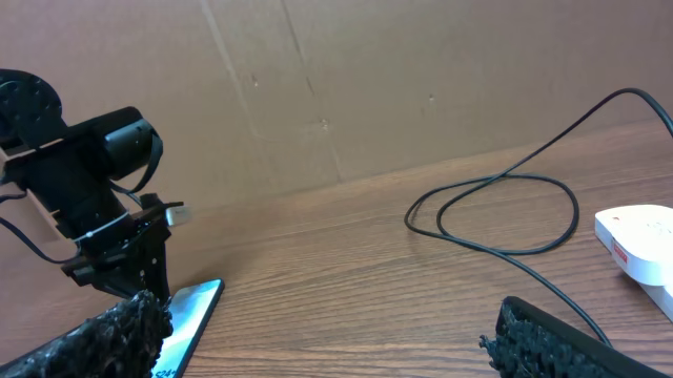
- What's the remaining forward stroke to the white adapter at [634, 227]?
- 17.5 centimetres ahead.
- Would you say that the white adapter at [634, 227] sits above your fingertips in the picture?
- Yes.
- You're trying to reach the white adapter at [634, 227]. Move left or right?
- Pretty sure it's right.
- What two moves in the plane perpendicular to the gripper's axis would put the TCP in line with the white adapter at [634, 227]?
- Move the gripper 25.2 centimetres right and 7.8 centimetres down.
